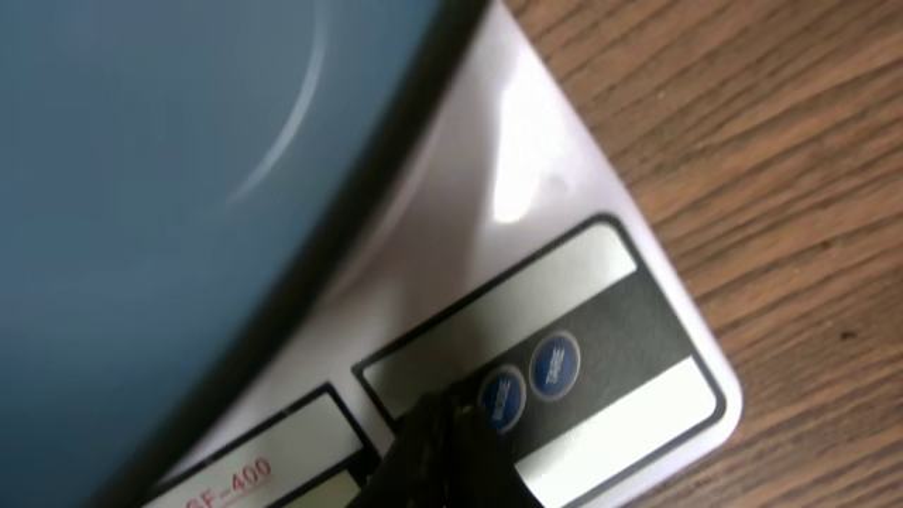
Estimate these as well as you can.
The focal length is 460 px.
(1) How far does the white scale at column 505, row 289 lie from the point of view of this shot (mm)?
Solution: 101 mm.
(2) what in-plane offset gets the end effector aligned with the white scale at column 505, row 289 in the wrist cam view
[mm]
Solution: Right 13 mm; up 21 mm.
